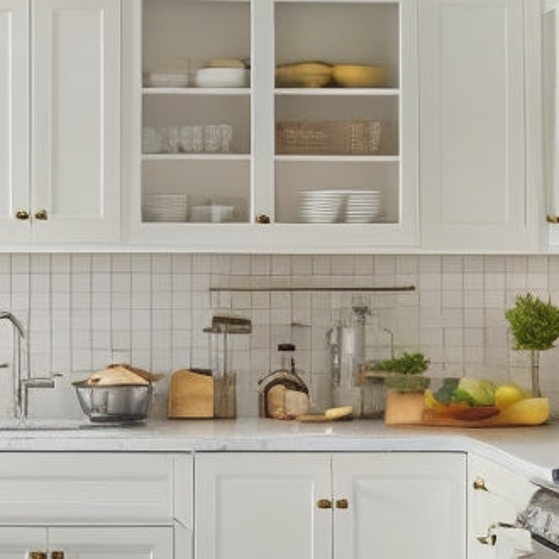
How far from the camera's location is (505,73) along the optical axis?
4.58m

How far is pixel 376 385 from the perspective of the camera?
15.7 ft

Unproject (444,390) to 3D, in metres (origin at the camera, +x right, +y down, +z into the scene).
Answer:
(0.51, 0.34, 4.54)

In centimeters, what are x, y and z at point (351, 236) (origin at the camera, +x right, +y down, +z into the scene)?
(22, -13, 453)

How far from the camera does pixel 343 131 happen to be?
4.58 metres

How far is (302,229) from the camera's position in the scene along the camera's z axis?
4526mm

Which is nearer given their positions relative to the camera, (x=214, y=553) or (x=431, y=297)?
(x=214, y=553)

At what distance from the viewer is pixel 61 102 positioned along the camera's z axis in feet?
14.6

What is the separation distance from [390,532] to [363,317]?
2.91 ft

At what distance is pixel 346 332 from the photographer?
482 centimetres

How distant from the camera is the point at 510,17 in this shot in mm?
4580

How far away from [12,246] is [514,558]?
1812 millimetres

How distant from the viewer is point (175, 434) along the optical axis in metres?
4.31

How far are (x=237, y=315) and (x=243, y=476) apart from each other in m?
0.82

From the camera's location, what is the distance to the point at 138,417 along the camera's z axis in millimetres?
4491

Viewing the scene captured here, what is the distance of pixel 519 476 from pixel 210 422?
119cm

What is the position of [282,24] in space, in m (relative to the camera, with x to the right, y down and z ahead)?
(0.01, -0.79, 4.59)

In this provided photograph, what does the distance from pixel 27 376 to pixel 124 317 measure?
1.22 feet

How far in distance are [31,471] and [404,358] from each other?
3.94 ft
